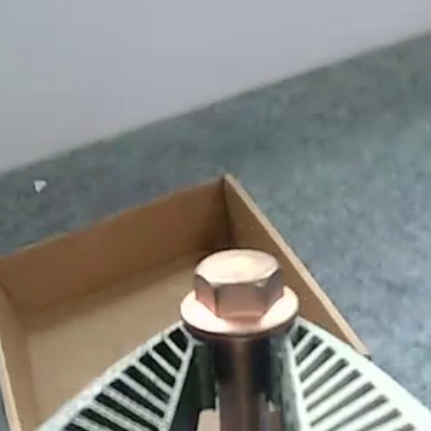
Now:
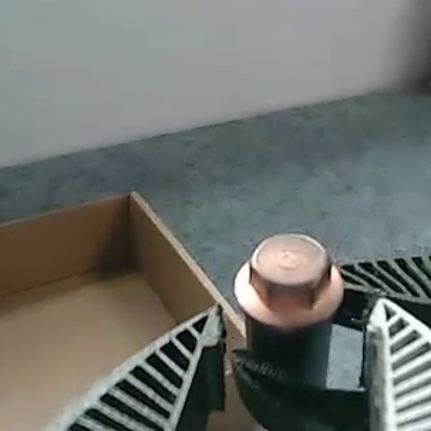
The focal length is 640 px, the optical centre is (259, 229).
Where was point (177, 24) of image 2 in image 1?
out of view
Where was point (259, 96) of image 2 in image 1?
[348, 38]
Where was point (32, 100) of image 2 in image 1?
[121, 74]
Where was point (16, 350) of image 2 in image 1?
[131, 338]
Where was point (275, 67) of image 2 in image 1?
[364, 6]
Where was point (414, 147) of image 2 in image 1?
out of view
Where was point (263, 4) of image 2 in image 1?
out of view
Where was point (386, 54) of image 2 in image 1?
out of view
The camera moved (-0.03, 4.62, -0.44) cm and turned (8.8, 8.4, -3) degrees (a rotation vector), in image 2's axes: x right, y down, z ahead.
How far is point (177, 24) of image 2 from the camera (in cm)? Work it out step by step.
Match in image 1: out of view, so can't triangulate
Depth by eye ≈ 50.9 cm
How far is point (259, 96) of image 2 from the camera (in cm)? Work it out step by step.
Match in image 1: (348, 38)
Lens distortion: small
Corrected for the turn = (348, 38) rotated by (-8.8, -8.4, 3) degrees = (259, 145)
Disparity in y = 145 − 96 = 49 px
Pixels from centre = 145 − 229 = -84 px
Depth = (focal length × move down − pixels from centre × move ahead) ÷ disparity = (640 × 4.62 − (-84) × (-0.44)) ÷ 49 = (2956.8 − 36.96) ÷ 49 = 2919.84 ÷ 49 = 59.6 cm
